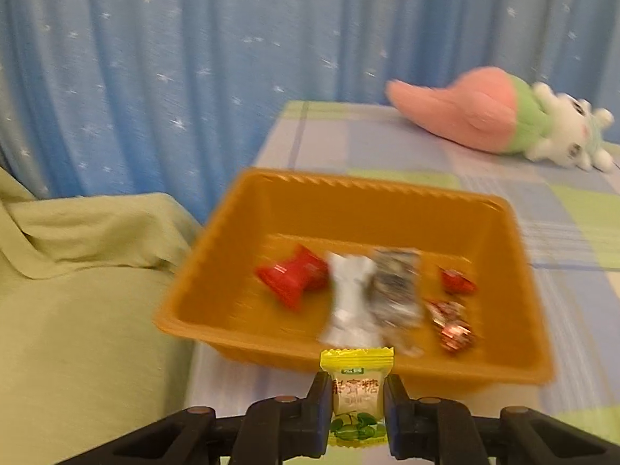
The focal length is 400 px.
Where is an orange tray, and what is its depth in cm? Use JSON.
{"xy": [264, 204], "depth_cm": 39.6}
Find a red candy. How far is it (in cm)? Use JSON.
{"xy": [293, 276], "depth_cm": 33.2}
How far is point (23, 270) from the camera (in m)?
0.761
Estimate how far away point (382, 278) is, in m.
0.350
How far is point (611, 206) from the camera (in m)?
0.521
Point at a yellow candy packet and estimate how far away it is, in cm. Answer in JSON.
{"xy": [357, 396], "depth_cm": 14.4}
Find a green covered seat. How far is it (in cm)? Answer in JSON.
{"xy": [50, 295], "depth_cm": 75.0}
